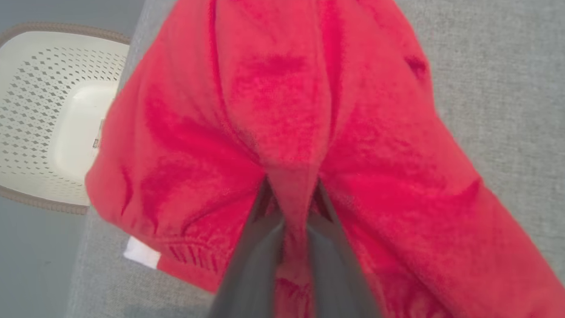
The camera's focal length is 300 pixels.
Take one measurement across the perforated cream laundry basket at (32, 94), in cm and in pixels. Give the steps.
True size ≈ 24.9 cm
Edges: (6, 197), (51, 23)
Size in the image = √((51 − 6)² + (197 − 23)²) = 180 px
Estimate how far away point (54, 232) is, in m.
0.494
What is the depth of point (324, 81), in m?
0.084
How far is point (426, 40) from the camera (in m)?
0.143
